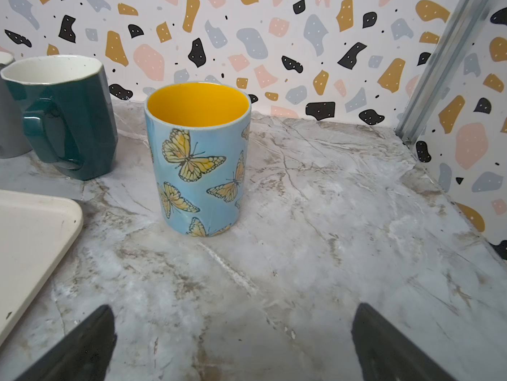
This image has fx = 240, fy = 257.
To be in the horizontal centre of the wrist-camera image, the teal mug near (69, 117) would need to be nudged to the right.
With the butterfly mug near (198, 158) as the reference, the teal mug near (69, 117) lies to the left in the picture.
